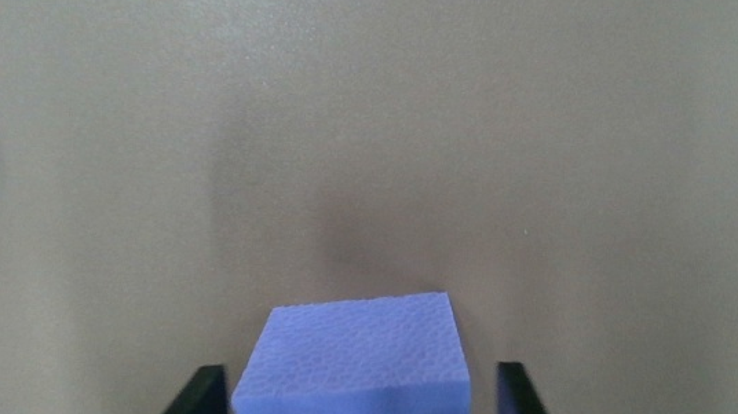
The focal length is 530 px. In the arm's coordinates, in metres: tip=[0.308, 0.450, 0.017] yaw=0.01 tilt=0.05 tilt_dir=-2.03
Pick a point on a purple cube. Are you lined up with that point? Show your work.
Purple cube: at (357, 410)
Where the gripper would land: (362, 378)
Gap right in the picture ≈ 0.002 m
Gap up in the picture ≈ 0.014 m (measured in the arm's xy plane; from this camera angle, the point appears below the landing spot)
Picture right, in the arm's axes = (cos(yaw), sin(yaw)) = (cos(0.01), sin(0.01)) = (1.000, 0.010)
Picture up, in the arm's axes = (-sin(yaw), cos(yaw)) = (-0.010, 1.000)
Move = gap right × picture right + gap up × picture up = 0.002 × (1.000, 0.010) + 0.014 × (-0.010, 1.000) = (0.002, 0.014) m
Target = tip + move = (0.308, 0.450) + (0.002, 0.014) = (0.310, 0.464) m
Distance to move = √(0.002² + 0.014²) = 0.014 m
Lined up (within 0.02 m)? 0.014 < 0.02, so yes
